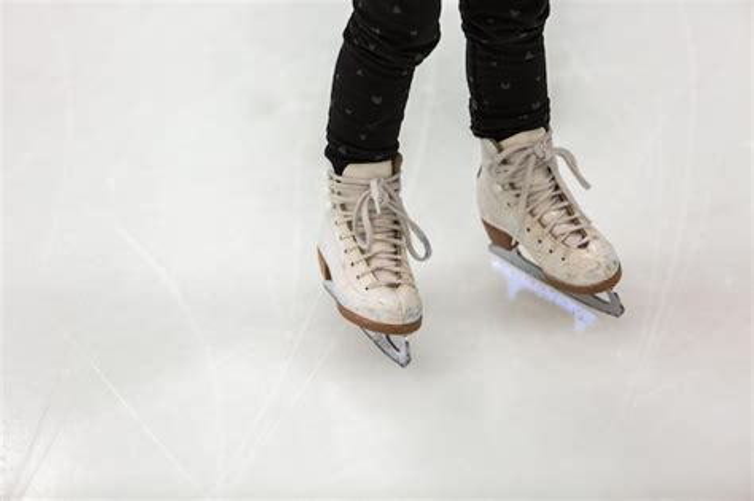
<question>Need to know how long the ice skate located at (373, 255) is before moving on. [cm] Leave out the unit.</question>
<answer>27</answer>
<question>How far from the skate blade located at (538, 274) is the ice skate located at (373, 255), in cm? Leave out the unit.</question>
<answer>27</answer>
